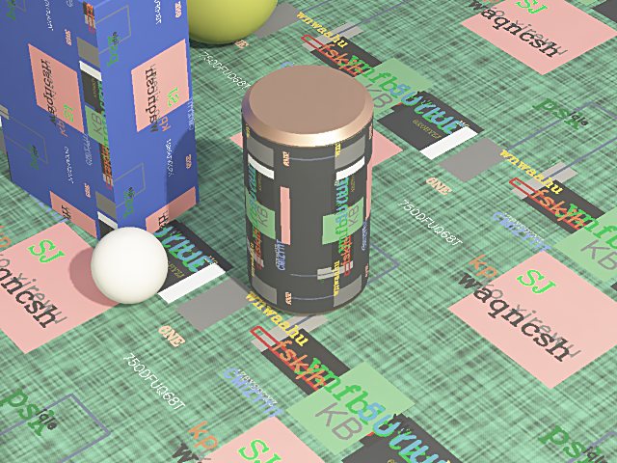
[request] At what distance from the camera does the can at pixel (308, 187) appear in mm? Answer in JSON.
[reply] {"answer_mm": 789}
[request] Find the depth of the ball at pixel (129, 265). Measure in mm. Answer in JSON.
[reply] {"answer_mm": 832}
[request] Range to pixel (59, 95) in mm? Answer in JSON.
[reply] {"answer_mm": 847}
